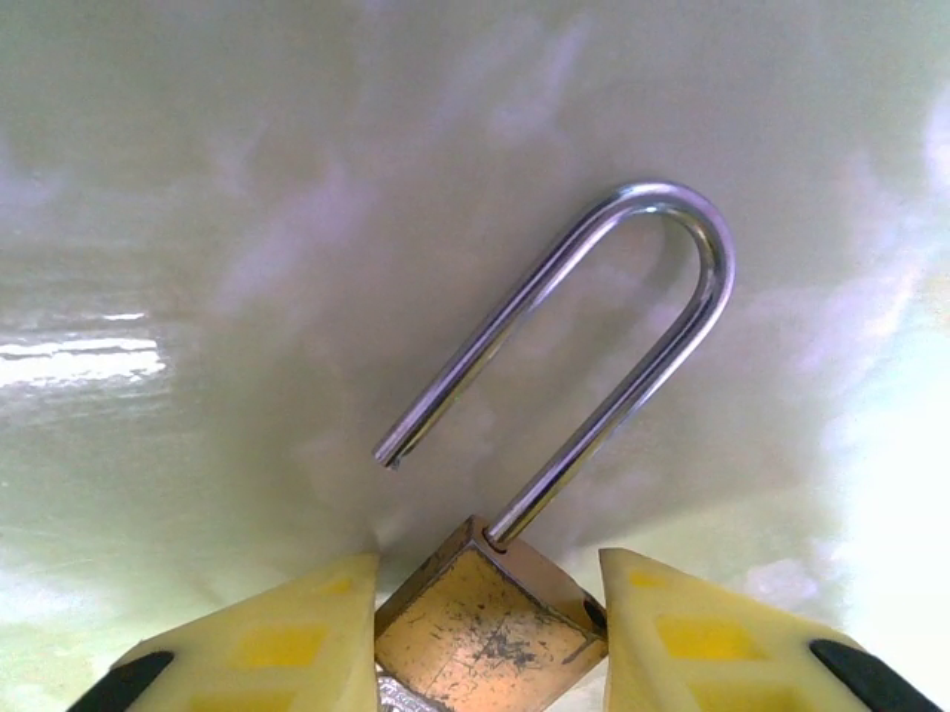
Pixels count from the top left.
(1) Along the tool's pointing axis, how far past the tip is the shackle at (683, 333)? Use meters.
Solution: 0.007 m
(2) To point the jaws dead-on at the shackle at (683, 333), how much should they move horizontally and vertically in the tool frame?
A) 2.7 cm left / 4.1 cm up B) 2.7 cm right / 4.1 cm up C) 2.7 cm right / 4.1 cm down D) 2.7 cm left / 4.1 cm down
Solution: B
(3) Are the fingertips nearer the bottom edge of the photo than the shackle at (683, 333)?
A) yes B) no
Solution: A
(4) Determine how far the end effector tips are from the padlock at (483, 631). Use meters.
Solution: 0.009 m
